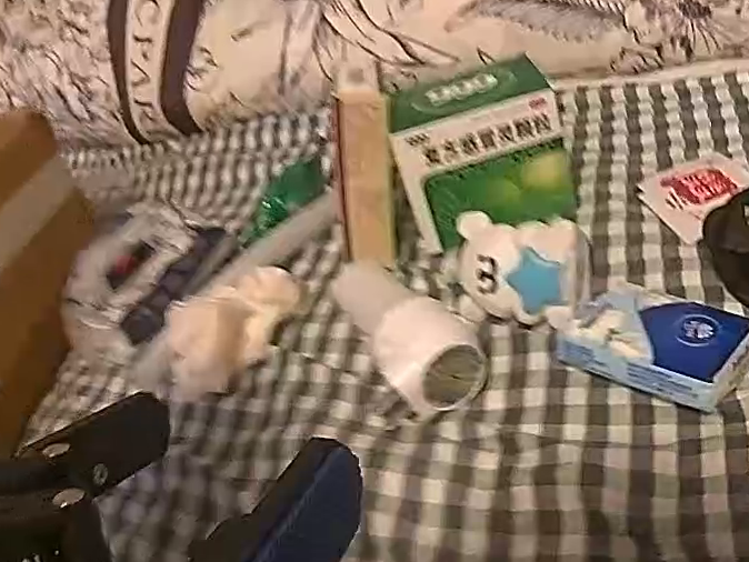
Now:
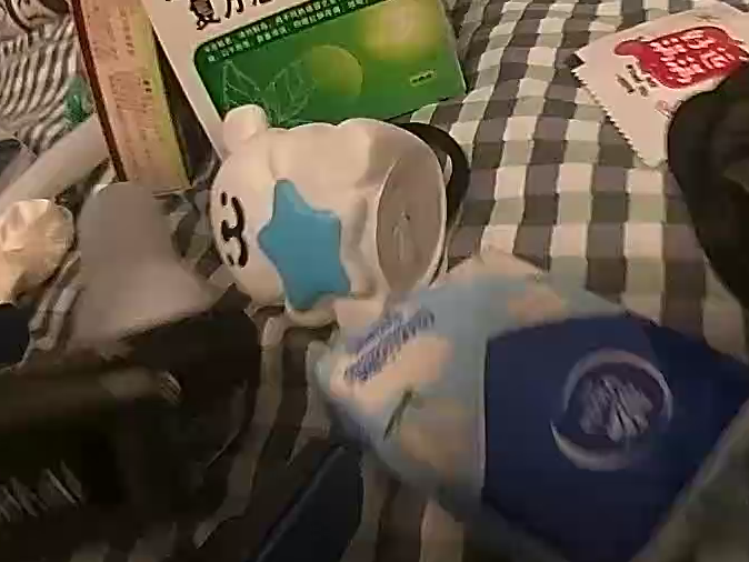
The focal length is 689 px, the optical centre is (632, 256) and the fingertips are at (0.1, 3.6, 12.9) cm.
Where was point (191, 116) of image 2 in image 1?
[409, 216]
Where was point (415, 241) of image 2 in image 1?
[579, 282]
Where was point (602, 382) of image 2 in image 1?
[691, 322]
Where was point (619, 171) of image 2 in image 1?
[674, 247]
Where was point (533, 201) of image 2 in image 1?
[632, 263]
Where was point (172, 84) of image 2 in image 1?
[400, 196]
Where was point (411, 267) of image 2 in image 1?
[578, 293]
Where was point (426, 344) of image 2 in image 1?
[613, 313]
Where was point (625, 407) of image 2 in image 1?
[702, 329]
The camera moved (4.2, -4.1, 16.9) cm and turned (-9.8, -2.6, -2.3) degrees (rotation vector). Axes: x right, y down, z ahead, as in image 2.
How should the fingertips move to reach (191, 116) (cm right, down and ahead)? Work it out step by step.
Match in image 1: (409, 216)
Lens distortion: too large to triangulate
Depth by eye ~ 20.2 cm
Right of the camera ~ -15.5 cm
Down from the camera ~ -4.9 cm
Offset = (right, down, depth) - fingertips = (-15.5, -4.9, 20.2) - (0.1, 3.6, 12.9) = (-15.6, -8.5, 7.3) cm
Would the fingertips close on that exact spot? no
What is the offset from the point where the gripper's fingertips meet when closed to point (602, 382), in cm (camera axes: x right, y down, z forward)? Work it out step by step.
Match in image 1: (691, 322)
Lens distortion: small
Without the rotation = (691, 322) rotated by (9.8, 2.6, 2.3) degrees = (722, 207)
Disparity in y = 207 - 382 = -175 px
Pixels from centre = 207 - 256 = -49 px
Depth = (focal length * move down - pixels from centre * move ahead) / disparity = (689 * (-4.1) - (-49) * 16.9) / (-175) = (-2824.9 - (-828.1)) / (-175) = -1996.8 / (-175) = 11.4 cm
Right of the camera = (x - centre x) * depth / focal length = (602 - 632) * 11.4 / 689 = -0.5 cm
Down from the camera = (y - centre y) * depth / focal length = (382 - 256) * 11.4 / 689 = 2.1 cm
Offset = (right, down, depth) - fingertips = (-0.5, 2.1, 11.4) - (0.1, 3.6, 12.9) = (-0.6, -1.5, -1.5) cm
Would the fingertips close on that exact spot? no
